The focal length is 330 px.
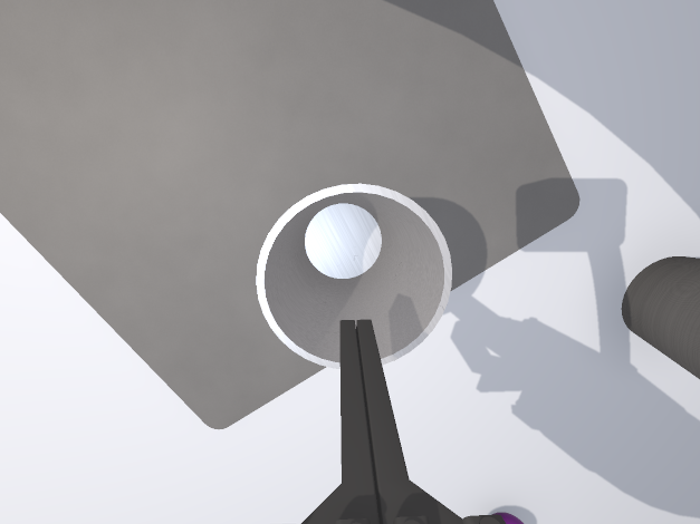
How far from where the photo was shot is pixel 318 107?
18.7cm

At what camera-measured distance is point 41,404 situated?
0.734 ft

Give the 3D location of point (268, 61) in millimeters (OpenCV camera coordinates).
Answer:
(-44, -107, 179)

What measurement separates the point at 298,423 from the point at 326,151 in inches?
7.54

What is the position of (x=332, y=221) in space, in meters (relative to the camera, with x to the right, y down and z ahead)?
(-0.011, -0.024, 0.200)

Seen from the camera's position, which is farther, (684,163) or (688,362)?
(684,163)

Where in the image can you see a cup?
(354, 272)

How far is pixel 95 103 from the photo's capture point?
177 mm

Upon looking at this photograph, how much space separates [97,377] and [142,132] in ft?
0.55

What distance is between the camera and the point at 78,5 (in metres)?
0.17

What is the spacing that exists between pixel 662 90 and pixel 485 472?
0.28 metres

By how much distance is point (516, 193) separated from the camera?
208mm

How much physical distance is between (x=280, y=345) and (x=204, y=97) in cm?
15.6

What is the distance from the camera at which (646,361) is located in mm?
252

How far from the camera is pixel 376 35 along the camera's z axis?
0.18 metres

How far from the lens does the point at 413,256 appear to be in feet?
0.52
